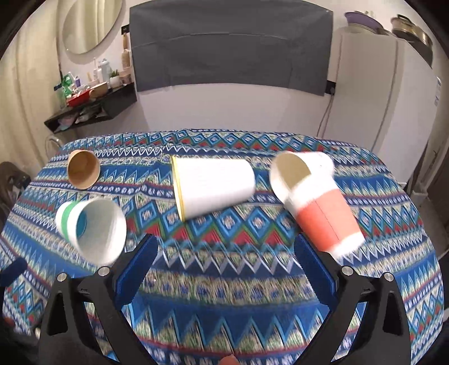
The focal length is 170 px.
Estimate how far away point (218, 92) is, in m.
0.888
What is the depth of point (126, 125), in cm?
104.8
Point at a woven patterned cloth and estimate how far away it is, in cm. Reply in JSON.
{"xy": [226, 285], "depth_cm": 15.3}
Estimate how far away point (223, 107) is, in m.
0.952
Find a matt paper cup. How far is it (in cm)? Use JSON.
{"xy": [206, 185], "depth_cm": 18.1}
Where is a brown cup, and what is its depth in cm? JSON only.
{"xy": [83, 164], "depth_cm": 25.2}
